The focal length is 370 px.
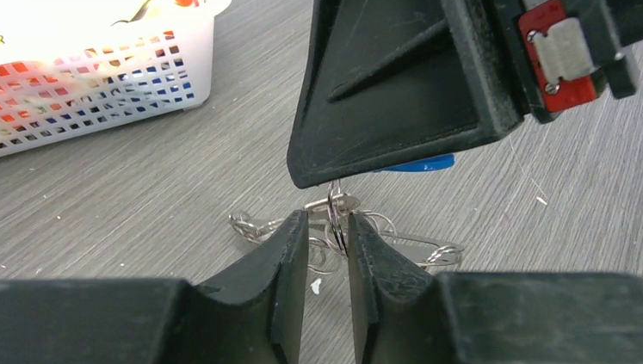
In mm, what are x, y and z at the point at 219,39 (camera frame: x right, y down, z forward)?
(-115, -163, 425)

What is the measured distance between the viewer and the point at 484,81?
0.215ft

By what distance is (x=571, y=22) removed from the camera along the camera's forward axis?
2.11 inches

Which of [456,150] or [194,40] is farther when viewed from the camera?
[194,40]

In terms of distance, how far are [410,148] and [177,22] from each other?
0.225 metres

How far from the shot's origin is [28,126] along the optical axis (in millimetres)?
286

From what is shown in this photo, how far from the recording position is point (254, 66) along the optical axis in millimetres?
392

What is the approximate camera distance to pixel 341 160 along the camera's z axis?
0.112 meters

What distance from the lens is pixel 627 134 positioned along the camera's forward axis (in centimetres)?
32.3

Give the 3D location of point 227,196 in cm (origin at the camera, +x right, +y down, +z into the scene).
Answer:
(-7.1, 1.1, 28.7)

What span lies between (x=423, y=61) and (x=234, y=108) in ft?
0.942

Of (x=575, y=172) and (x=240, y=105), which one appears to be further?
(x=240, y=105)

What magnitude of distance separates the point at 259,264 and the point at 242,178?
214 mm

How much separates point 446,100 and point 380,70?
18 millimetres

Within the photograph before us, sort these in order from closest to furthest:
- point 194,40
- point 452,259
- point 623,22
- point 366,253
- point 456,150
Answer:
1. point 623,22
2. point 456,150
3. point 366,253
4. point 452,259
5. point 194,40

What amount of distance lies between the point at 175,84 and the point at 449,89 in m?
0.279

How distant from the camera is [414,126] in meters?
0.092

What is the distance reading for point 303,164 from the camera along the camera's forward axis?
12.4 centimetres

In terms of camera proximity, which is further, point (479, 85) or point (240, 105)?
point (240, 105)

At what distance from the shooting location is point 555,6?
0.195 feet

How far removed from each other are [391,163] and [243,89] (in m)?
0.300

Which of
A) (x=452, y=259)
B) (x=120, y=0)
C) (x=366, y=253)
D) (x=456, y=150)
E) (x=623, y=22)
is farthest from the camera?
(x=120, y=0)

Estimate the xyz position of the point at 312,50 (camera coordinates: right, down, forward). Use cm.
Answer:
(-0.2, -3.7, 10.5)
